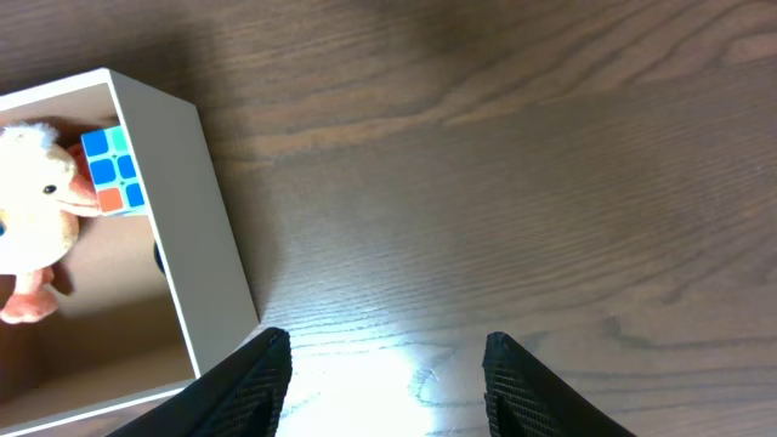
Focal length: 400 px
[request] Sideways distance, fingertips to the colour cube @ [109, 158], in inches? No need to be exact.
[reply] Left by 7 in.
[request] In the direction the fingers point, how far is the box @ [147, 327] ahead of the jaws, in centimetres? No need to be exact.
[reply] 18 cm.
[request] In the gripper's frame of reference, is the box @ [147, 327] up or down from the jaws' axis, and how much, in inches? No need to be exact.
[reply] Down by 6 in.
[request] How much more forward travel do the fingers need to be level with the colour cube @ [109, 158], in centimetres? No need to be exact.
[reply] 18 cm.
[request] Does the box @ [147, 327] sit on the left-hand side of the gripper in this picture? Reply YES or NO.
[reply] YES.
